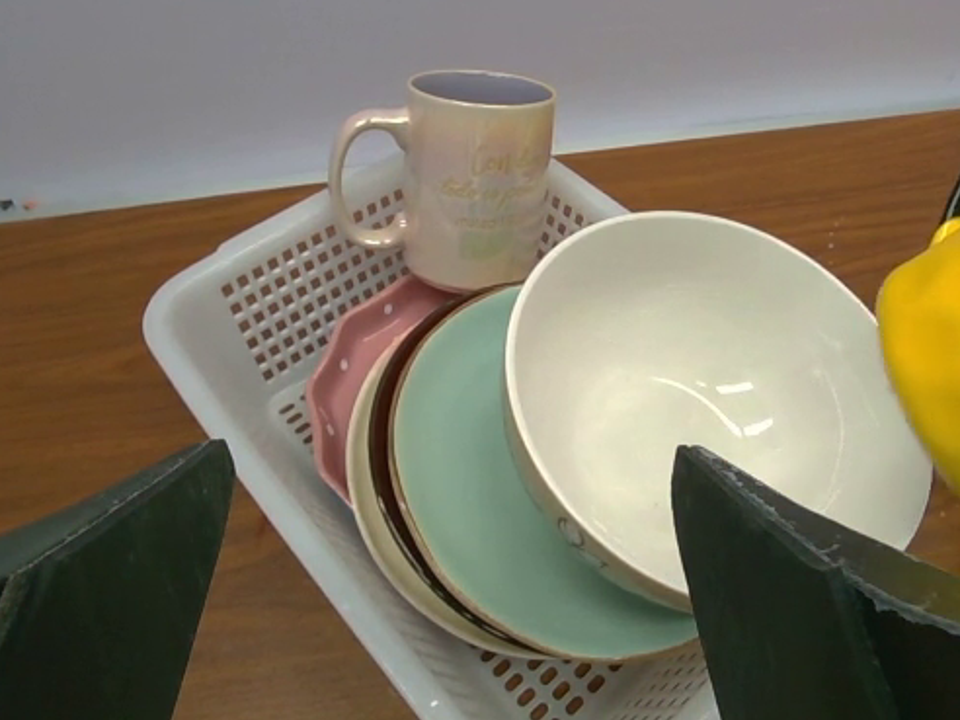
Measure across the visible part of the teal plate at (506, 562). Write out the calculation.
Actual size ≈ 16.9 cm
Opposite edges: (427, 338), (598, 661)
Size in pixels = √((598 − 427)² + (661 − 338)²) = 365 px
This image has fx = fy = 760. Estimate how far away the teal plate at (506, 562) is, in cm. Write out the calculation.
Distance from the camera = focal length × actual size / size in pixels = 760 × 16.9 / 365 = 35.2 cm
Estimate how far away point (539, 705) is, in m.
0.385
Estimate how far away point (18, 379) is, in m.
0.506
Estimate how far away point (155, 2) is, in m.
0.526
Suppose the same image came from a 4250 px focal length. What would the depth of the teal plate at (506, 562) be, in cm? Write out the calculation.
Distance from the camera = focal length × actual size / size in pixels = 4250 × 16.9 / 365 = 196.8 cm
